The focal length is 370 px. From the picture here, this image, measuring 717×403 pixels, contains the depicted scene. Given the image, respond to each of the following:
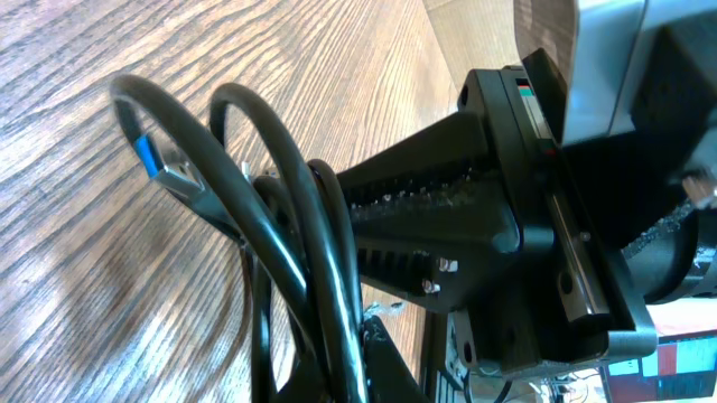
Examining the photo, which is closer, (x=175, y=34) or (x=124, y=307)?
(x=124, y=307)

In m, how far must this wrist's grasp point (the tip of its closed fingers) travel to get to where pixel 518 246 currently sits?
0.05

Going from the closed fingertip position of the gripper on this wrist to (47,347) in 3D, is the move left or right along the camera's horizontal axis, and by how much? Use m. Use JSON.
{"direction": "left", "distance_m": 0.106}

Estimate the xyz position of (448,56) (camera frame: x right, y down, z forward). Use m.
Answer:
(0.196, -0.321, 0.799)

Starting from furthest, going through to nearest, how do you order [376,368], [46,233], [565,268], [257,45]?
[257,45]
[46,233]
[565,268]
[376,368]

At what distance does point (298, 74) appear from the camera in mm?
290

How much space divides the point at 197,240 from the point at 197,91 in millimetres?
83

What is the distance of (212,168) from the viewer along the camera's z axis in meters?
0.07

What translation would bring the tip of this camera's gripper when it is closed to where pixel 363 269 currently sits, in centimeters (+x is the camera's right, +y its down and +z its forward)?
(0.2, -0.9, 3.7)

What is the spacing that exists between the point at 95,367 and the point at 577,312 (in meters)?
0.16

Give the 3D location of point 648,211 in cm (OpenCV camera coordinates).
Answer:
(7.3, 0.2, 9.2)

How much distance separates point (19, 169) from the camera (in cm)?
12.7

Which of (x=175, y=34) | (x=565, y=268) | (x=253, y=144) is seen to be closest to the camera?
(x=565, y=268)

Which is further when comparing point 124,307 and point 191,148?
point 124,307

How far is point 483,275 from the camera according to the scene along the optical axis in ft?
0.36

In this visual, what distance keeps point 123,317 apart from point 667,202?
0.19 meters

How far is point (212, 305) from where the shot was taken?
0.601 ft

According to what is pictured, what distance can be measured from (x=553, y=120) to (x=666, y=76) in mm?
42

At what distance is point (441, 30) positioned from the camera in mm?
762

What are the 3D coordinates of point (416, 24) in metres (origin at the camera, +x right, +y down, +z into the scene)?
(0.100, -0.314, 0.638)

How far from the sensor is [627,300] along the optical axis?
3.42 inches

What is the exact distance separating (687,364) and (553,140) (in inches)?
66.87

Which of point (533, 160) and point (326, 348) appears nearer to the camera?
point (326, 348)

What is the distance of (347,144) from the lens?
341 mm

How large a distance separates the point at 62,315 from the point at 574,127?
173mm

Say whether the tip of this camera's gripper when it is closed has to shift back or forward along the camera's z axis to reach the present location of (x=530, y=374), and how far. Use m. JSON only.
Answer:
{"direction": "forward", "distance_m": 0.021}

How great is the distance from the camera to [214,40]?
0.718ft
